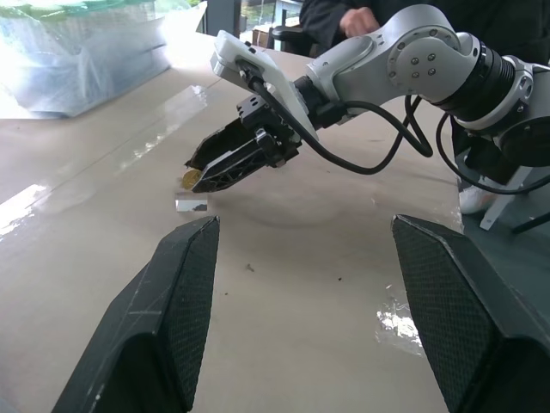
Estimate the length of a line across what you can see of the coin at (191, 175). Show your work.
Real size: about 2.0 cm
Edges: (183, 188), (196, 169)
Size in the image = sqrt((196 - 183)^2 + (188 - 169)^2) = 23 px
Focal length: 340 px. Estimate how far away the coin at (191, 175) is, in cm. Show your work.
Distance from the camera = focal length * real size / size in the image = 340 * 2.0 / 23 = 29.6 cm
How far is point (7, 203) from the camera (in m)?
0.295
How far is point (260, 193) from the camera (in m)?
0.329
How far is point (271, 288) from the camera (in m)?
0.246
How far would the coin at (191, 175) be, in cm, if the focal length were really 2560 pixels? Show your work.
Distance from the camera = focal length * real size / size in the image = 2560 * 2.0 / 23 = 222.6 cm
